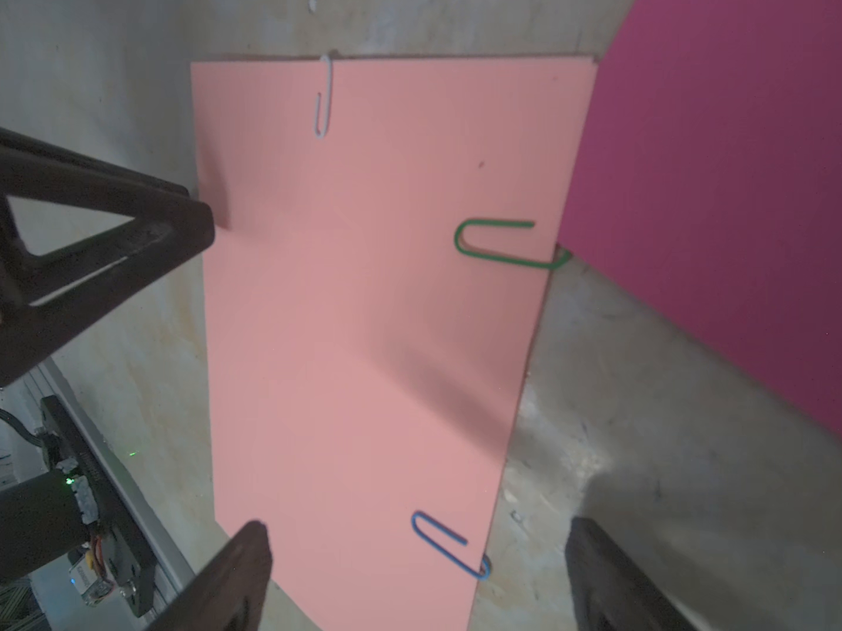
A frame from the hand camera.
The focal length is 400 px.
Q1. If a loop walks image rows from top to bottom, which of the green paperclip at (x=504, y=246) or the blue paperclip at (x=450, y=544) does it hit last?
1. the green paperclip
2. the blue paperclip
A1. 2

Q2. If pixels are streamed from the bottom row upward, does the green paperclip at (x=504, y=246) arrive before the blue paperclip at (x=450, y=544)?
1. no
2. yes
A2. 1

